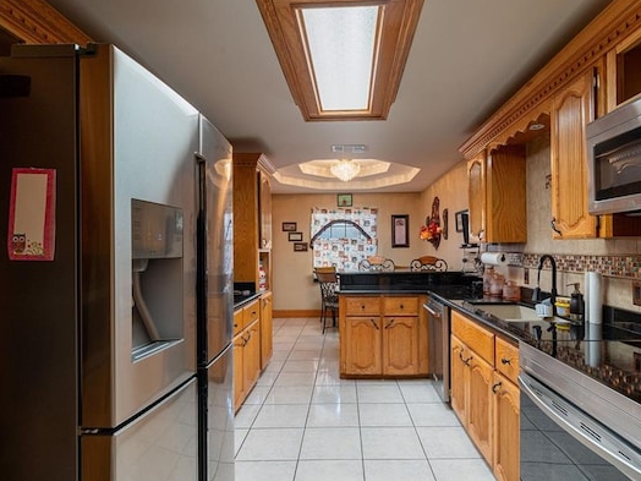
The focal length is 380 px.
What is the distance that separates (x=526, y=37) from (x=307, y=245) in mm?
5747

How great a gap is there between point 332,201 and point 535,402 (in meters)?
6.04

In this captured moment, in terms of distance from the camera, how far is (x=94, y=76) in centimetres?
95

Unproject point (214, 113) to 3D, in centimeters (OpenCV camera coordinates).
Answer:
(-78, -95, 292)

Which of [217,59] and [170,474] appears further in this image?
[217,59]

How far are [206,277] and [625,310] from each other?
76.7 inches

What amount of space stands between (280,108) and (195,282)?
5.94 ft

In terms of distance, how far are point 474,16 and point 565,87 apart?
0.63 m

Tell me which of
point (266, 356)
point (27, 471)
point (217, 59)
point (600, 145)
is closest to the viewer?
point (27, 471)

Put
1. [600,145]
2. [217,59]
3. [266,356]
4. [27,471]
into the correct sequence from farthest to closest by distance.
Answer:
[266,356] > [217,59] > [600,145] > [27,471]

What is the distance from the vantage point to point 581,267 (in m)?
2.16

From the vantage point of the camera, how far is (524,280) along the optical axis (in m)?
2.92

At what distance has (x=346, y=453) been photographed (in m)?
2.42

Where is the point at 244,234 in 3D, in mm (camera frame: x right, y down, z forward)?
(-764, -60, 3930)

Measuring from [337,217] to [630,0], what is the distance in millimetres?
6019

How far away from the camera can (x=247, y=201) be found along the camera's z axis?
12.9ft

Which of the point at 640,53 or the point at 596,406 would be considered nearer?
the point at 596,406

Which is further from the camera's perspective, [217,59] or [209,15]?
[217,59]

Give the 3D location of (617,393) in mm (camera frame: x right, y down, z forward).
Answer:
(815, 420, 990)

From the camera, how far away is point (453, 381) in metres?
2.85

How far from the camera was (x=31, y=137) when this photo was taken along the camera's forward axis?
3.13ft

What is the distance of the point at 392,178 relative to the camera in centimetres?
640

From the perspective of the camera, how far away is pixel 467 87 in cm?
239
